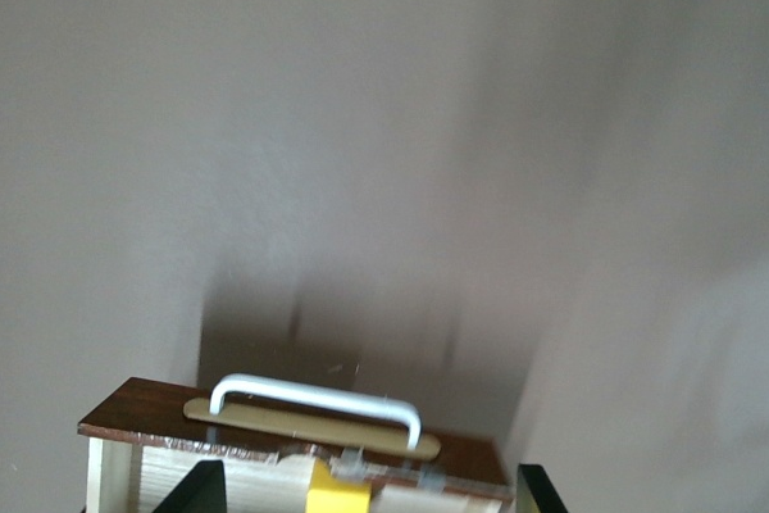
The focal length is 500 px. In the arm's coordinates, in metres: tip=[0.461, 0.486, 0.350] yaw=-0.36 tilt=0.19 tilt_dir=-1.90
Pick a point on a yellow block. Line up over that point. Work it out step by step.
Yellow block: pixel (337, 505)
Where the gripper would land: (391, 248)
Offset right in the picture: about -0.044 m
Offset up in the picture: about -0.175 m
Picture right, in the arm's axes = (cos(yaw), sin(yaw)) = (cos(-0.36), sin(-0.36)) = (0.936, -0.352)
Picture up, in the arm's axes = (-sin(yaw), cos(yaw)) = (0.352, 0.936)
Move = offset right * picture right + offset up * picture up = -0.044 * (0.936, -0.352) + (-0.175) * (0.352, 0.936) = (-0.103, -0.148) m
New position = tip + move = (0.461, 0.486) + (-0.103, -0.148) = (0.358, 0.338) m
Length of the move = sqrt((-0.103)^2 + (-0.148)^2) = 0.180 m
Lined up before the move (within 0.02 m)? 0.180 >= 0.02, so no
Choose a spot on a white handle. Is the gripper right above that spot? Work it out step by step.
White handle: pixel (383, 408)
Where the gripper would land: (391, 248)
Offset right in the picture: about -0.006 m
Offset up in the picture: about -0.095 m
Picture right, in the arm's axes = (cos(yaw), sin(yaw)) = (cos(-0.36), sin(-0.36)) = (0.936, -0.352)
Picture up, in the arm's axes = (-sin(yaw), cos(yaw)) = (0.352, 0.936)
Move = offset right * picture right + offset up * picture up = -0.006 * (0.936, -0.352) + (-0.095) * (0.352, 0.936) = (-0.039, -0.087) m
New position = tip + move = (0.461, 0.486) + (-0.039, -0.087) = (0.422, 0.399) m
Length of the move = sqrt((-0.039)^2 + (-0.087)^2) = 0.095 m
Lined up (within 0.02 m)? 0.095 >= 0.02, so no
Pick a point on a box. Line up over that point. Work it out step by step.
Box: pixel (435, 508)
Where the gripper would land: (391, 248)
Offset right in the picture: about 0.038 m
Offset up in the picture: about -0.221 m
Picture right, in the arm's axes = (cos(yaw), sin(yaw)) = (cos(-0.36), sin(-0.36)) = (0.936, -0.352)
Picture up, in the arm's axes = (-sin(yaw), cos(yaw)) = (0.352, 0.936)
Move = offset right * picture right + offset up * picture up = 0.038 * (0.936, -0.352) + (-0.221) * (0.352, 0.936) = (-0.042, -0.220) m
New position = tip + move = (0.461, 0.486) + (-0.042, -0.220) = (0.419, 0.266) m
Length of the move = sqrt((-0.042)^2 + (-0.220)^2) = 0.224 m
Lined up before the move (within 0.02 m)? 0.224 >= 0.02, so no
